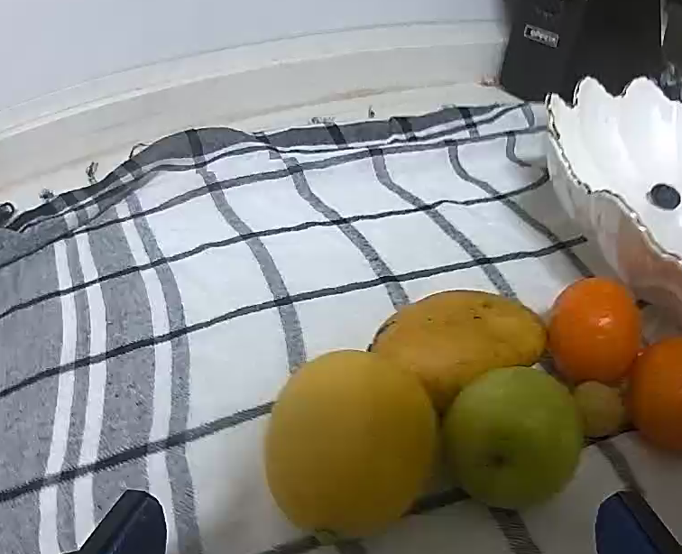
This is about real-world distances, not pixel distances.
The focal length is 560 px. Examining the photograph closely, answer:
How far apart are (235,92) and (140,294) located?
0.782ft

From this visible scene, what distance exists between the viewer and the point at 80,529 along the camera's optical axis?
17.4 cm

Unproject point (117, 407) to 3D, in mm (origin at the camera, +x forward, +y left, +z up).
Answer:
(222, 97, -54)

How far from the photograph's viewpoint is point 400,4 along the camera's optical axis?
0.479m

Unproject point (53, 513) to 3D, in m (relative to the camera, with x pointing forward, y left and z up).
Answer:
(0.180, 0.113, -0.087)

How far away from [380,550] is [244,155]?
295 mm

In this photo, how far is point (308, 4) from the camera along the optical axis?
446mm

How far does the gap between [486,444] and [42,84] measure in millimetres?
423

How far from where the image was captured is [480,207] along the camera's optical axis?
340 mm

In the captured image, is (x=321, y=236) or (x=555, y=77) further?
(x=555, y=77)

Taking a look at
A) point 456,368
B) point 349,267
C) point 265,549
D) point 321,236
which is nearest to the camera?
point 265,549

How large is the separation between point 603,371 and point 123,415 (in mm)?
200

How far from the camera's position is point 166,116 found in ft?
1.431

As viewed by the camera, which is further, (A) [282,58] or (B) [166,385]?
(A) [282,58]

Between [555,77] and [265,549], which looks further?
[555,77]

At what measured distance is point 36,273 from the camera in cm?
30.1

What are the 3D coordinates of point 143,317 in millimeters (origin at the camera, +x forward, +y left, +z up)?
(267, 99, -18)

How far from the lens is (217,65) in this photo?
1.444 ft

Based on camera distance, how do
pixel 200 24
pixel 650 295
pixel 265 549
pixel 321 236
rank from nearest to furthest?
1. pixel 265 549
2. pixel 650 295
3. pixel 321 236
4. pixel 200 24

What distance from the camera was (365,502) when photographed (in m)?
0.149

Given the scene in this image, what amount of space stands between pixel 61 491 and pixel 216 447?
0.219 feet

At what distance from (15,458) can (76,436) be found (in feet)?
0.100

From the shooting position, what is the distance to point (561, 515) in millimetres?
175
